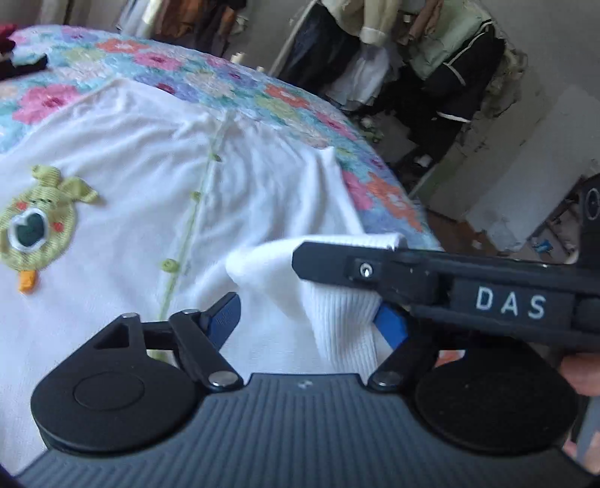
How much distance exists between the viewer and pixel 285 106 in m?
0.742

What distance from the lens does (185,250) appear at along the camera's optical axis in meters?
0.273

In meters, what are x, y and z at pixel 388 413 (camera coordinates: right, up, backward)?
(0.018, -0.039, -0.049)

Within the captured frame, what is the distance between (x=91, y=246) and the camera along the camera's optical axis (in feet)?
0.692

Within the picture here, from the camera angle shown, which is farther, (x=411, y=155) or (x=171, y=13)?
(x=411, y=155)

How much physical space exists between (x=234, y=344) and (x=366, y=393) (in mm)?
201

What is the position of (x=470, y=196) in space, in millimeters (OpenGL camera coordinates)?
(1871, 394, -2734)

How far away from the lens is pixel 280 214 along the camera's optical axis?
39.3 centimetres

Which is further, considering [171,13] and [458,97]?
[458,97]

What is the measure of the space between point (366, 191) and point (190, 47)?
1.086 meters

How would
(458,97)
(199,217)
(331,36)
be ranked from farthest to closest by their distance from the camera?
(458,97), (331,36), (199,217)

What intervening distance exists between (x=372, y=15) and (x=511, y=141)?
2303 millimetres

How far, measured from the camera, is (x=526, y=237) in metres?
2.160

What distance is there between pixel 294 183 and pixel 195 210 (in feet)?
0.675

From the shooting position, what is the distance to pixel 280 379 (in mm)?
61

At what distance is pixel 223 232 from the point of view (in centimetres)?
31.6

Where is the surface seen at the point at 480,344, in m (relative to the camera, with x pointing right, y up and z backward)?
(0.057, -0.036, -0.071)

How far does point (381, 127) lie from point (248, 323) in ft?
5.678

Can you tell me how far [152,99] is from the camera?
0.424 metres

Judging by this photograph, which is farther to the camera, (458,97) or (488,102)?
(488,102)

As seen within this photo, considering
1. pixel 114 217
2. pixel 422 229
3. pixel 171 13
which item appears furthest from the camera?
pixel 171 13

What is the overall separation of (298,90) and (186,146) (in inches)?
29.18

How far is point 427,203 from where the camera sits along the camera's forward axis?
2.605 metres
